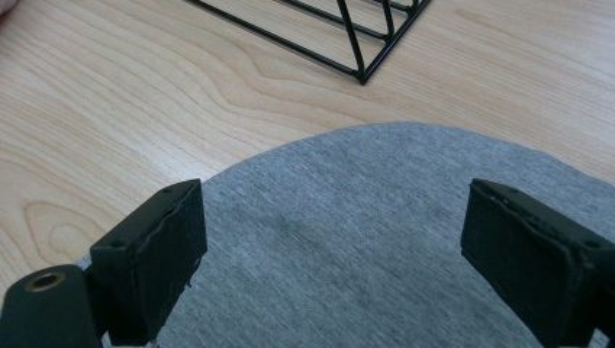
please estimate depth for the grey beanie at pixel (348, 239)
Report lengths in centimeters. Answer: 12.6 cm
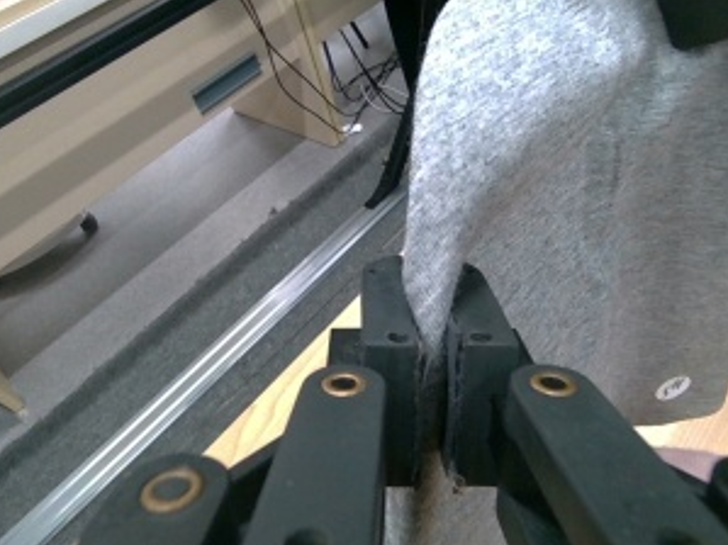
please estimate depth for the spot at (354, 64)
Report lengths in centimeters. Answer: 199.1 cm
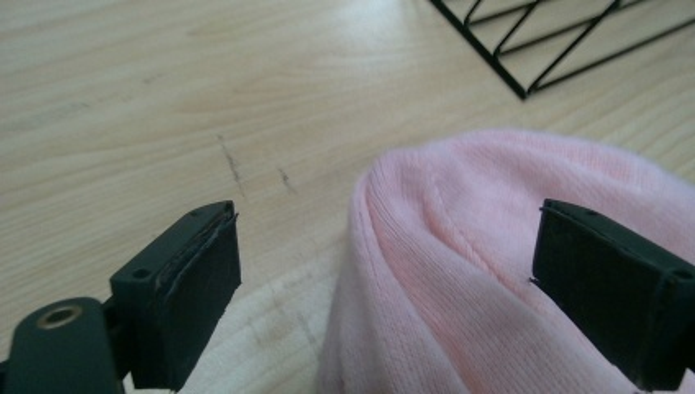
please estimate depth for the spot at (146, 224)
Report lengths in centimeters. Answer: 15.9 cm
